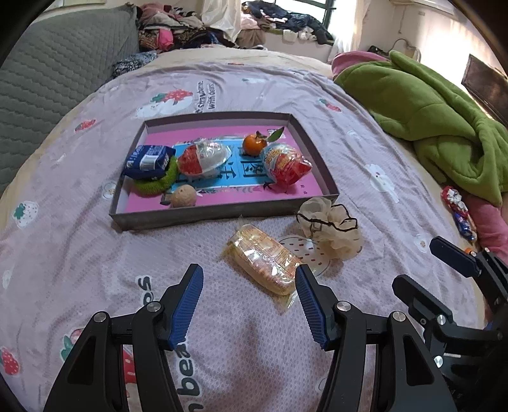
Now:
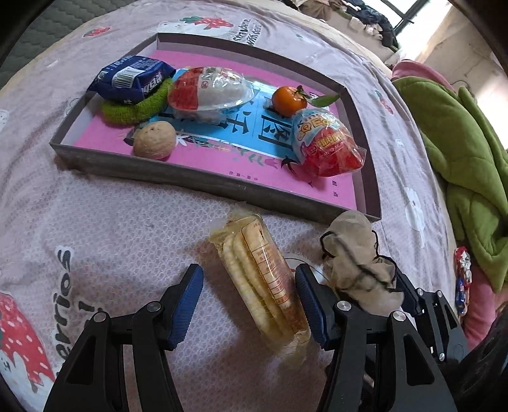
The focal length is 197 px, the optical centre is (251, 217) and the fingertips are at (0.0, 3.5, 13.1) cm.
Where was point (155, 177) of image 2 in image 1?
[192, 218]
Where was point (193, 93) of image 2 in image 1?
[197, 163]
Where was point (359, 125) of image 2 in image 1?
[308, 138]
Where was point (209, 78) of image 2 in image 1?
[203, 151]
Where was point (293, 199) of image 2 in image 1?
[275, 204]
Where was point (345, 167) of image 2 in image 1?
[301, 173]
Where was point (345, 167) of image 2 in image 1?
[300, 173]
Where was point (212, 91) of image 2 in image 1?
[207, 158]
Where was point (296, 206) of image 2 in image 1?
[280, 208]
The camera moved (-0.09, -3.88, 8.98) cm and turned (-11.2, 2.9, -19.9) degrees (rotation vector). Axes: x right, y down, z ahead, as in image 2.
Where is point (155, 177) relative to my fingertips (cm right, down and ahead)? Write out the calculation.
Match in image 1: (192, 218)
Lens distortion: too large to triangulate
Estimated depth ≈ 12.5 cm
Right of the camera ≈ -6.7 cm
Down from the camera ≈ -2.8 cm
Offset = (right, down, depth) − fingertips = (-6.7, -2.8, 12.5) − (0.0, 3.5, 13.1) = (-6.7, -6.3, -0.6) cm
Would closing now pinch that exact spot? no
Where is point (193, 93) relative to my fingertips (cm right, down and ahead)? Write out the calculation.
Match in image 1: (197, 163)
Lens distortion: too large to triangulate
Estimated depth ≈ 12.3 cm
Right of the camera ≈ -4.3 cm
Down from the camera ≈ -9.4 cm
Offset = (right, down, depth) − fingertips = (-4.3, -9.4, 12.3) − (0.0, 3.5, 13.1) = (-4.3, -12.9, -0.8) cm
Would closing now pinch that exact spot? no
